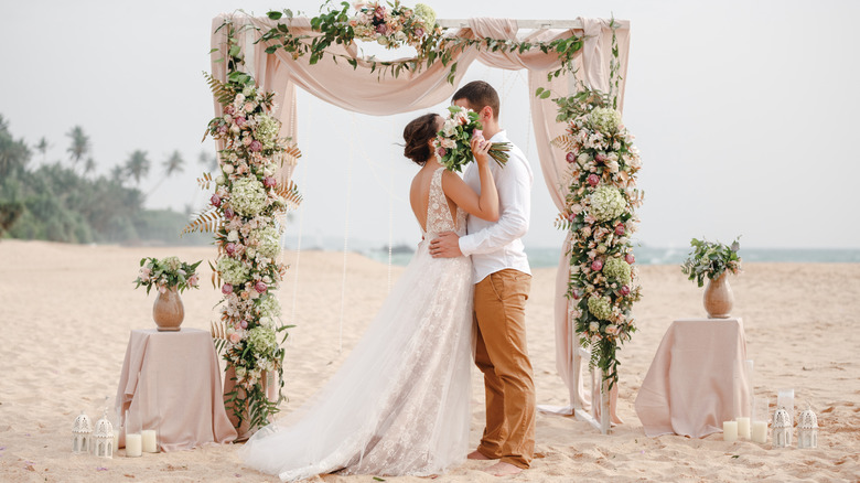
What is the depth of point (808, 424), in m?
4.570
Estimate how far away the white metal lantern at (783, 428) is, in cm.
465.2
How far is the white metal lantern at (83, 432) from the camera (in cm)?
459.4
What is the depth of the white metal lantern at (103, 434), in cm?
454.3
